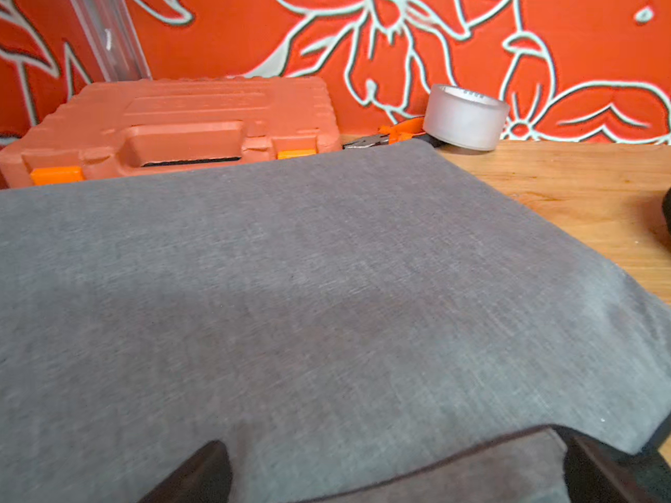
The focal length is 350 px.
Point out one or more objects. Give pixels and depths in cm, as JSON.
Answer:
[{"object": "strap", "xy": [427, 497], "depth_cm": 10.4}]

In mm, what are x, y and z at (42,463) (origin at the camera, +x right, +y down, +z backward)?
(-86, 59, -118)

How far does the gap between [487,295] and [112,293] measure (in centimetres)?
17.6

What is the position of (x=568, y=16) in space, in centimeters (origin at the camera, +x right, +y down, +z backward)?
(27.9, -26.4, -38.3)

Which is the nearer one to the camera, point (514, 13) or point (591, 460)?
point (591, 460)

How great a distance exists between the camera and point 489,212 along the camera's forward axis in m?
0.243

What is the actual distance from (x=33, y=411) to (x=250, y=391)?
0.068m

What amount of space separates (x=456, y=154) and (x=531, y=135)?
0.154 meters

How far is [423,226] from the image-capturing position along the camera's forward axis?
21.8cm

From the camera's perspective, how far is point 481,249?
7.91 inches

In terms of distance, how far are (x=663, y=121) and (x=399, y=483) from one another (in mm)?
590

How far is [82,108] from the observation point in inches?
15.37

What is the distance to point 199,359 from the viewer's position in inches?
5.70

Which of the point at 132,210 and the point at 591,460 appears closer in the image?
the point at 591,460

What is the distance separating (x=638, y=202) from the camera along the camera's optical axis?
0.310m

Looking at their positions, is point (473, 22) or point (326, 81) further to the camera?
point (326, 81)

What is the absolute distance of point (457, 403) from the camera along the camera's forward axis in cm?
12.9

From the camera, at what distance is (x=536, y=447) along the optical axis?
0.369ft
